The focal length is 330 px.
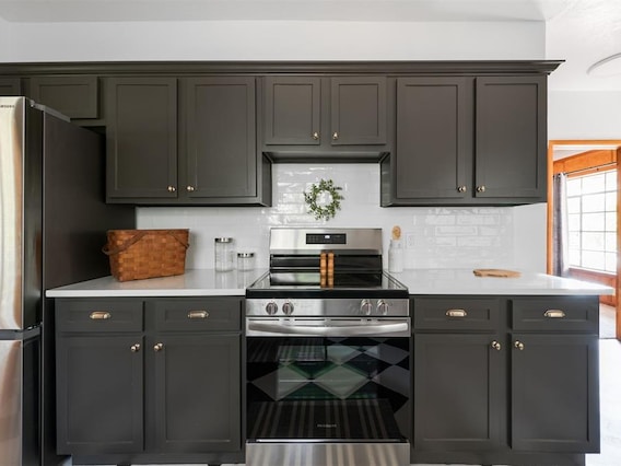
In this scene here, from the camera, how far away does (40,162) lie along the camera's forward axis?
1.71 m

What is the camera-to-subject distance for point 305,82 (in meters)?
2.08

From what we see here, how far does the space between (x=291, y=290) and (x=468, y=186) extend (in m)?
1.32

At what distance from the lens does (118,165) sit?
2.13 metres

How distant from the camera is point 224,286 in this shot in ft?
5.92

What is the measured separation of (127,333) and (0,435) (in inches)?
26.9

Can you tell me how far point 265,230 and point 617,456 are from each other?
2.54m

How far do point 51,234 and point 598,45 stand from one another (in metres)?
4.13

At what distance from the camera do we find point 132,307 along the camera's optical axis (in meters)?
1.73

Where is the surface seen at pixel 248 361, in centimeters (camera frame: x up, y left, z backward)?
(-66, 32, -172)

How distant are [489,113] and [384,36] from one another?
0.97 metres

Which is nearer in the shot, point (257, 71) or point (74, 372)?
point (74, 372)

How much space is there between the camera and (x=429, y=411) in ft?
5.58

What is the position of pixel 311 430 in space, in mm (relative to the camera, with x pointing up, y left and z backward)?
(-1023, -6, -1706)

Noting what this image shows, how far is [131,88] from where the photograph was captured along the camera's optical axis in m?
2.12

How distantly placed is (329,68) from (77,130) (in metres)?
1.52

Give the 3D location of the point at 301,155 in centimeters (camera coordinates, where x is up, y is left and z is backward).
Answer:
(53, 6, -226)

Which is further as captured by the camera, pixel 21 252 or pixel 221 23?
pixel 221 23

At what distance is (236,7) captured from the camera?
90.3 inches

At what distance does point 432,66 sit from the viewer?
204cm

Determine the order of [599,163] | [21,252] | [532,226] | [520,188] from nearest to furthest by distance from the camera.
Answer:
[21,252]
[520,188]
[532,226]
[599,163]

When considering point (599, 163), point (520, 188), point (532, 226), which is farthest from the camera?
point (599, 163)

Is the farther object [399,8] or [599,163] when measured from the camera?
[599,163]
